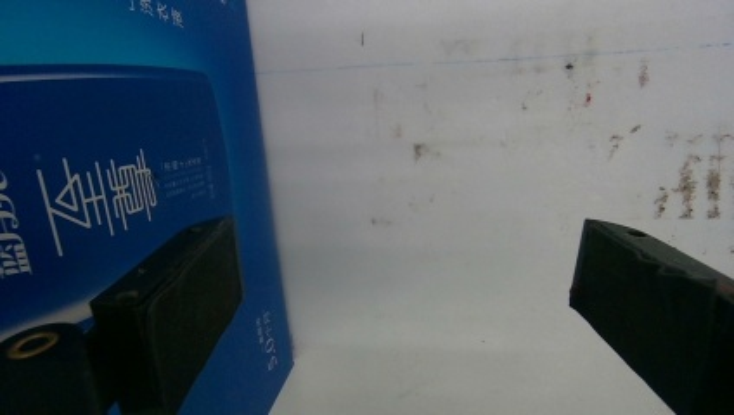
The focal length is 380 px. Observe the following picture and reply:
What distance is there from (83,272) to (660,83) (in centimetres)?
22.2

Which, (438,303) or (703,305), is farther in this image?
(438,303)

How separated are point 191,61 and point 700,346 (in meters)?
0.154

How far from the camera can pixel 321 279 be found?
20.9 centimetres

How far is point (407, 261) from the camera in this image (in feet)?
0.659

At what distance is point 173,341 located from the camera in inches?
2.59

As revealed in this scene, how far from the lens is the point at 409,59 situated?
0.175 meters

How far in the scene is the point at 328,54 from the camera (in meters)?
0.179

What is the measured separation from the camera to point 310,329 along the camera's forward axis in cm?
21.9

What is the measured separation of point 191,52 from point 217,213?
5.8 cm

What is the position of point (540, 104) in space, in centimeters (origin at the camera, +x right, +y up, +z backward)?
(8.0, 4.8, -17.3)

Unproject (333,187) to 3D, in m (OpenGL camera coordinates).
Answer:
(-0.018, 0.011, -0.195)

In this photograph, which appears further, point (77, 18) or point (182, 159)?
point (182, 159)

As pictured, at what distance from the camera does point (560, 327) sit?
200 mm

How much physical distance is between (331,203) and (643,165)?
151 mm

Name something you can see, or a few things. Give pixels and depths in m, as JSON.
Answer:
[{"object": "blue box", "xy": [122, 197], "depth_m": 0.097}]

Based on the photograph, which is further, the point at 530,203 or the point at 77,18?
the point at 530,203

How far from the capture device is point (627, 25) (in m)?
0.161
